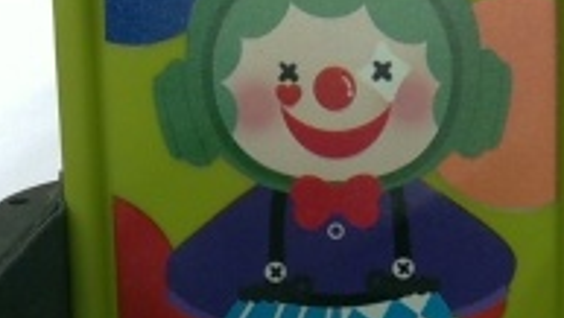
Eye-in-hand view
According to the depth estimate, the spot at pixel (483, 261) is 82 mm from the camera.
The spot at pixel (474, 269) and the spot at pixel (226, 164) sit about 35 mm from each other.
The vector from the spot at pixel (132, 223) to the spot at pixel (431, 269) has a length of 38 mm.
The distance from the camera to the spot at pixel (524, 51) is 79 mm.
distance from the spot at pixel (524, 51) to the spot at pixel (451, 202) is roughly 21 mm
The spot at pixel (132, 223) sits 79 mm from the camera.
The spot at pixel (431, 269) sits 81 mm from the camera.
